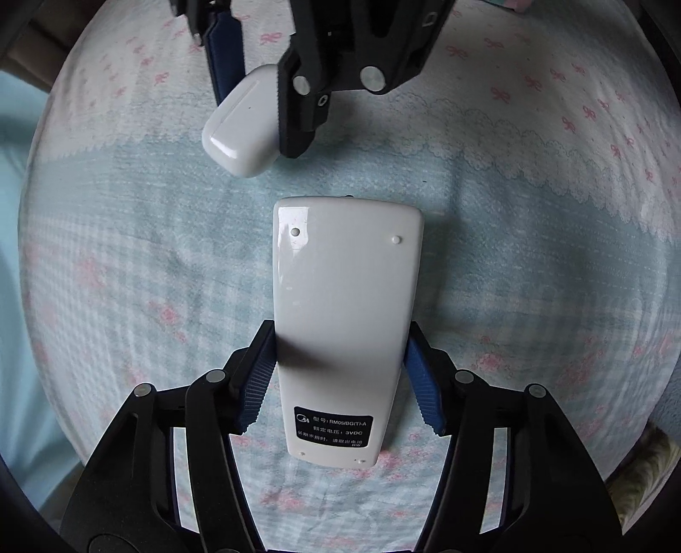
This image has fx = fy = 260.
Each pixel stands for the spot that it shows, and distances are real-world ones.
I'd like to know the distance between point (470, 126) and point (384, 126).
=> about 4 centimeters
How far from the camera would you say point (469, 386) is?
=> about 7 centimeters
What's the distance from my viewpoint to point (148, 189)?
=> about 12 centimeters
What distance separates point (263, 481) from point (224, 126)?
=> about 22 centimeters
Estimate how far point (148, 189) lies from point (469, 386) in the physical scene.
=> about 18 centimeters
